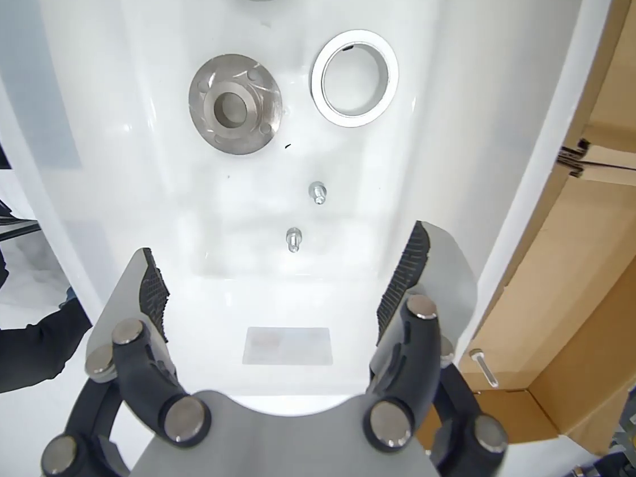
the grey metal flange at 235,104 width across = 5.4 centimeters
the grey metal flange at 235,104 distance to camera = 15.0 centimeters
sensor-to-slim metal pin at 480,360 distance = 28.8 centimeters
